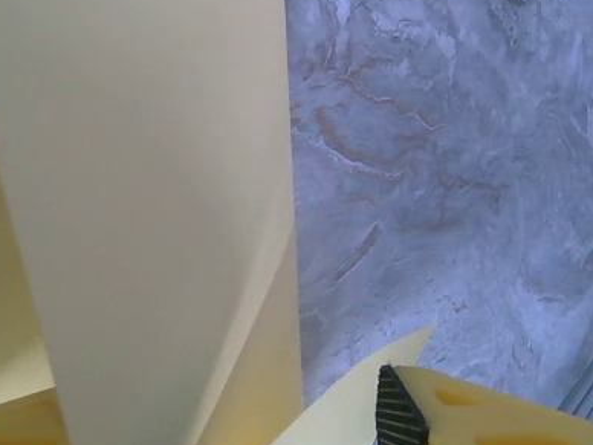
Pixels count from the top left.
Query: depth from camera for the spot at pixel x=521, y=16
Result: 9.4 inches
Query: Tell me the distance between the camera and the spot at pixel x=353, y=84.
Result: 6.3 inches
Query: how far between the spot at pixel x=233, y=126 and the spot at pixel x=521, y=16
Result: 6.5 inches
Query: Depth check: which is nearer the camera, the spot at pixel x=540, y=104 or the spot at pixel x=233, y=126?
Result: the spot at pixel x=233, y=126
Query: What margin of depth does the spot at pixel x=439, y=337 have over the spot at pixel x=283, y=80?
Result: 4.2 inches
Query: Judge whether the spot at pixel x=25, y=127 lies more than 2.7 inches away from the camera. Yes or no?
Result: yes
